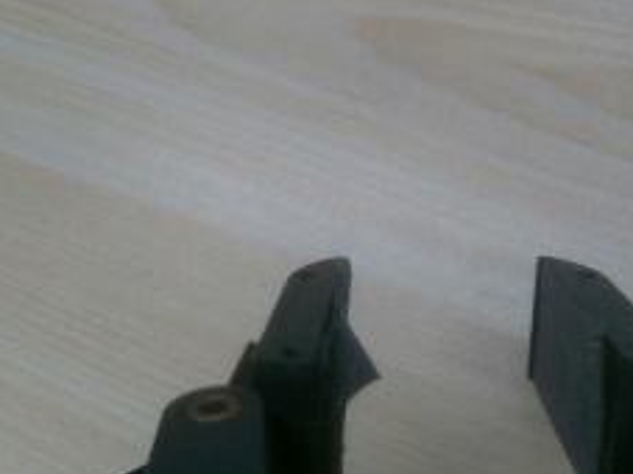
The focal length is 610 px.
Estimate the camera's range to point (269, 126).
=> 16.1 centimetres.
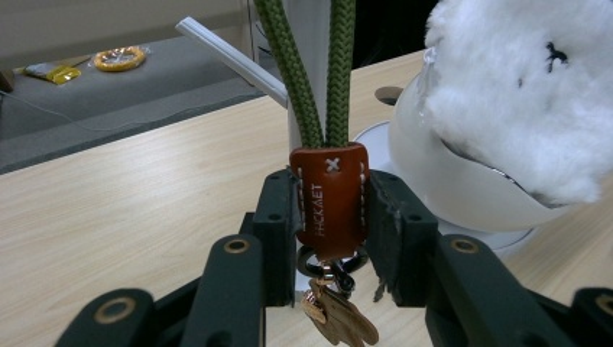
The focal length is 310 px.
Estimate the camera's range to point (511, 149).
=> 17.3 centimetres.
